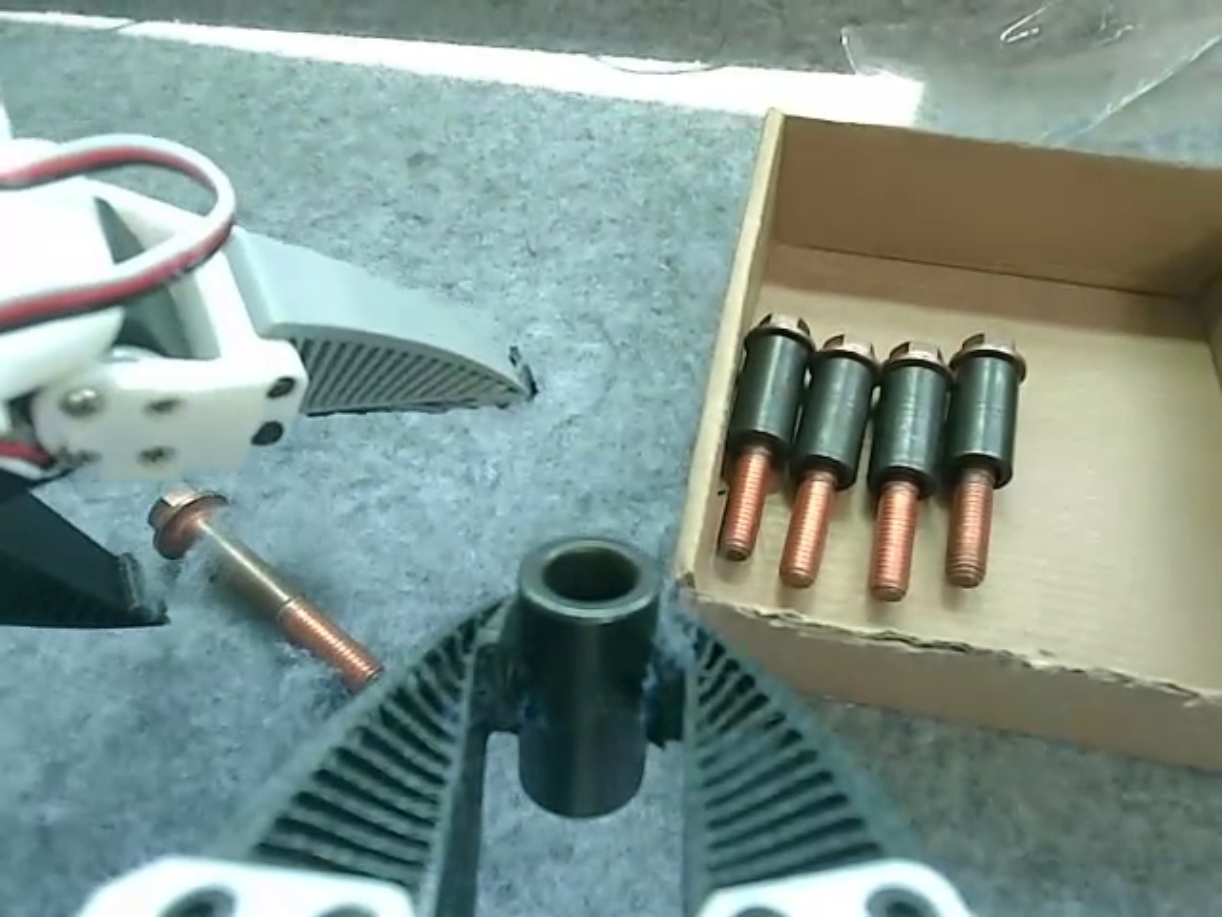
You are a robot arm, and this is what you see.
How far should the jaws open to grab the black cylindrical sleeve located at 583,669 (mm)? Digits only.
Answer:
17
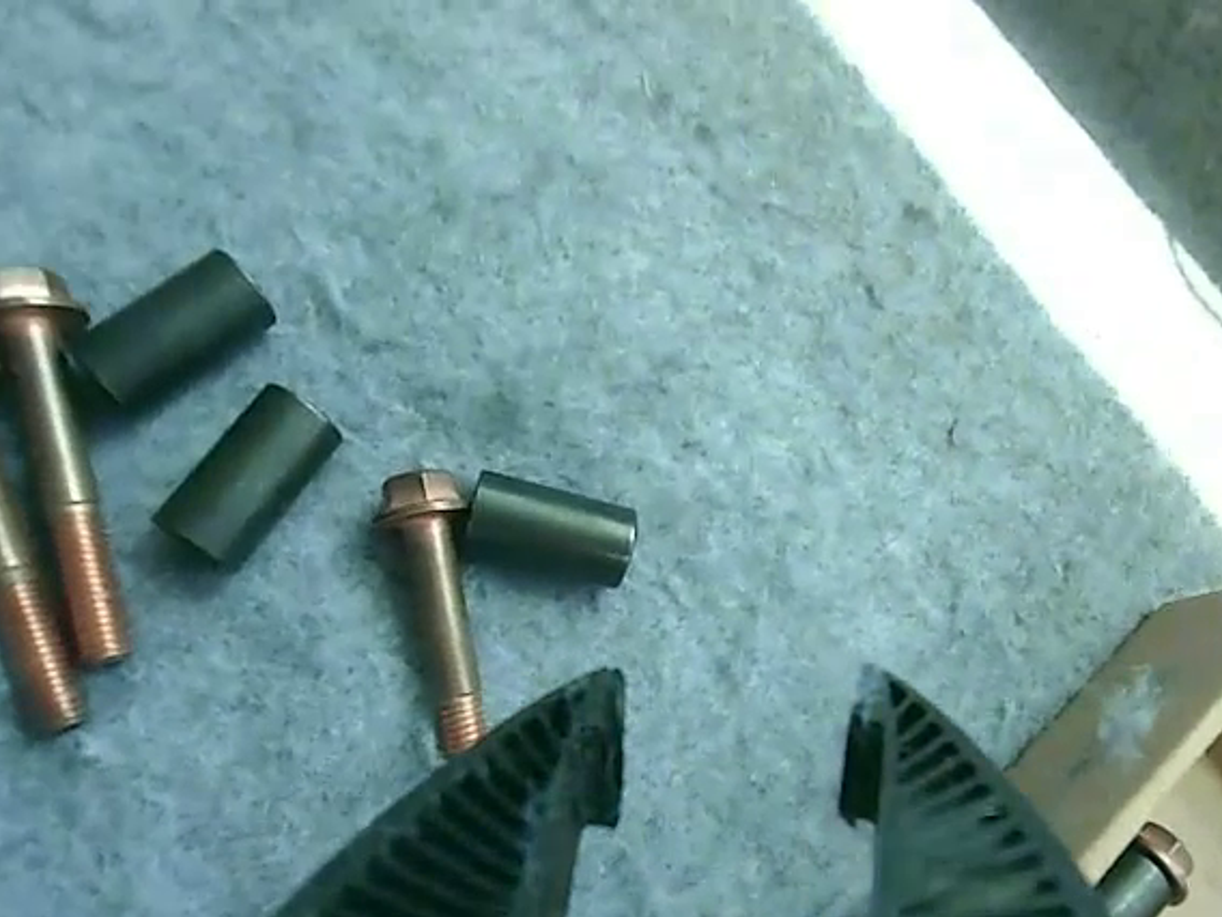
How far should the jaws open to grab the sleeve located at 551,528 (mm)? Digits only.
Answer:
18
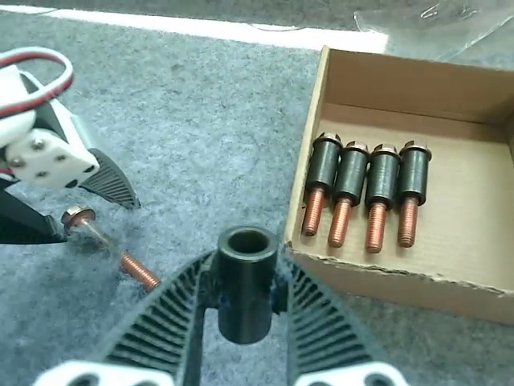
How far should the jaws open to grab the black sleeve located at 244,277 (mm)? Digits only.
Answer:
17
